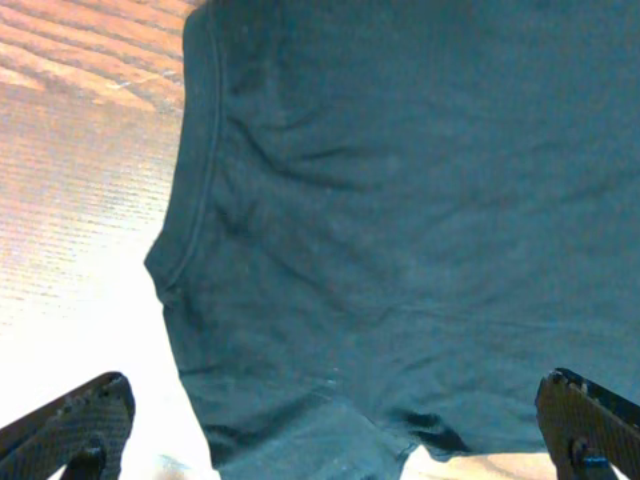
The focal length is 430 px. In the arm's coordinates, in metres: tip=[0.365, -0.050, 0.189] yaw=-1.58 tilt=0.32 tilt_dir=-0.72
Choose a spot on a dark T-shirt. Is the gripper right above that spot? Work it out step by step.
Dark T-shirt: at (462, 222)
Spot straight below the gripper: (271, 228)
Error right in the image ~ 0.134 m
Error up in the image ~ 0.001 m
Image right, in the arm's axes = (cos(yaw), sin(yaw)) = (cos(-1.58), sin(-1.58)) = (-0.009, -1.000)
Image up, in the arm's axes = (-sin(yaw), cos(yaw)) = (1.000, -0.009)
Move = error right * image right + error up * image up = 0.134 * (-0.009, -1.000) + 0.001 * (1.000, -0.009) = (0.000, -0.134) m
Goal = tip + move = (0.365, -0.050) + (0.000, -0.134) = (0.365, -0.184) m
Length of the move = sqrt(0.000**2 + (-0.134)**2) = 0.134 m
Lined up (within 0.02 m)? 0.134 >= 0.02, so no
